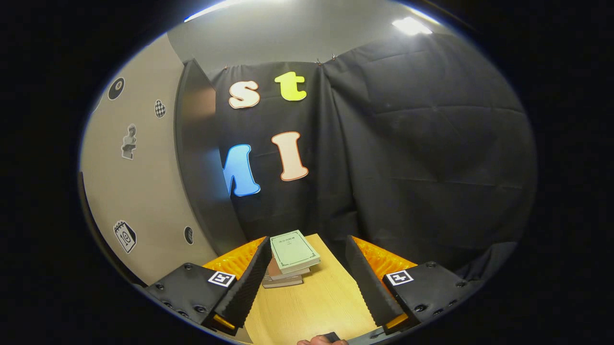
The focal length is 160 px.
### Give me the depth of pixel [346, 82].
The camera is 70.1cm from pixel [346, 82].

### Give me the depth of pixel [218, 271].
The camera is 6.7cm from pixel [218, 271].

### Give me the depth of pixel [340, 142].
The camera is 80.0cm from pixel [340, 142].

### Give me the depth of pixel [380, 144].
The camera is 61.7cm from pixel [380, 144].

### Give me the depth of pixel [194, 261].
The camera is 20.0cm from pixel [194, 261].

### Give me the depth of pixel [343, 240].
The camera is 85.2cm from pixel [343, 240].

